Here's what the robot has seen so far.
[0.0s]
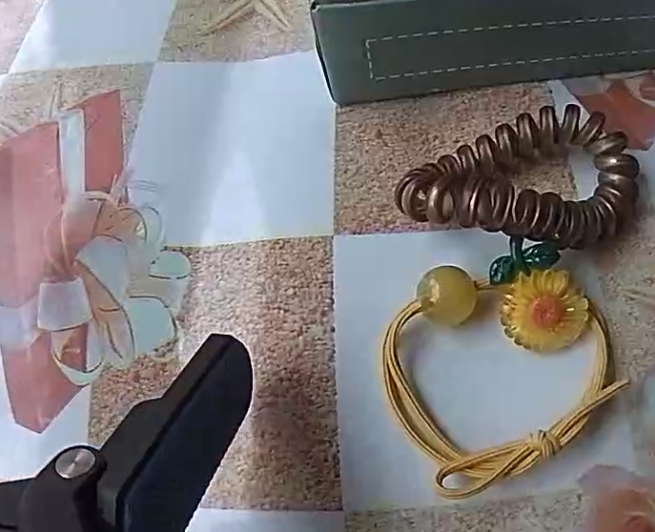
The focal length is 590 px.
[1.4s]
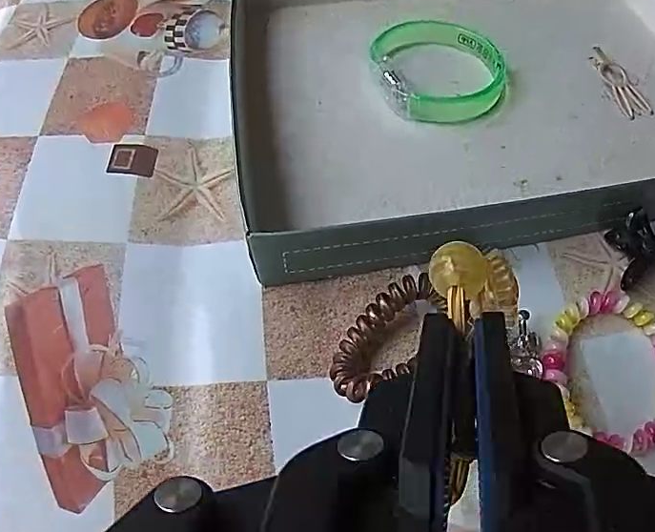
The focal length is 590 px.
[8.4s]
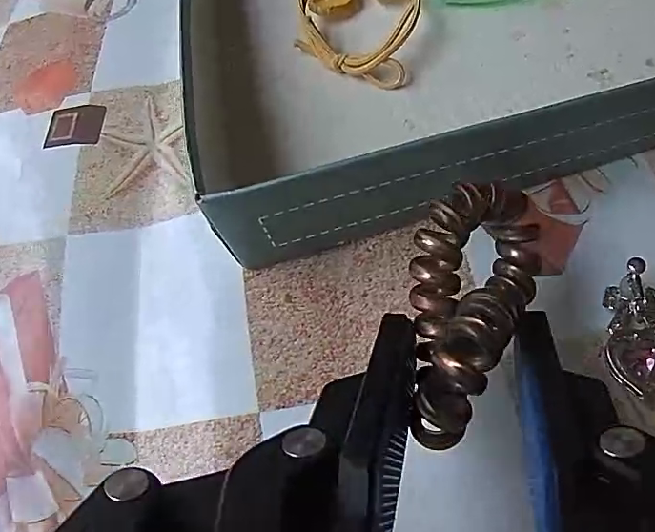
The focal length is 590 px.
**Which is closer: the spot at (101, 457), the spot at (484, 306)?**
the spot at (484, 306)

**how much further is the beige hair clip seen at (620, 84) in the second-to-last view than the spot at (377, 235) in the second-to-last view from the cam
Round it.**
around 8 cm

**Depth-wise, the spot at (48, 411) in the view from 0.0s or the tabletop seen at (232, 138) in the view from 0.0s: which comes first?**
the spot at (48, 411) in the view from 0.0s

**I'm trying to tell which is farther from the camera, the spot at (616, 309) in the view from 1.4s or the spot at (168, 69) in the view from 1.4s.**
the spot at (168, 69) in the view from 1.4s

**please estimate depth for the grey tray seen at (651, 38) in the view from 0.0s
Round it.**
around 14 cm

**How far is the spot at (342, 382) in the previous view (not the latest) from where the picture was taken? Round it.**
around 22 cm

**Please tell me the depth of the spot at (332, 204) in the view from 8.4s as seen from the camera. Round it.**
around 15 cm

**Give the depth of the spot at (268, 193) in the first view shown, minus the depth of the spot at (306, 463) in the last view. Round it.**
8 cm

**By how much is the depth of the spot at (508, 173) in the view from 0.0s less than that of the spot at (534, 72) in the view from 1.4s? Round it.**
17 cm

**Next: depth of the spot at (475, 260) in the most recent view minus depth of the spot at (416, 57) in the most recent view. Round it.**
around -4 cm

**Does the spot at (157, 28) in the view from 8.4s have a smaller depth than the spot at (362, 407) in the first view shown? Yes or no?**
no

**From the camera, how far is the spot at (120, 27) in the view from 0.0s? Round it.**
around 19 cm

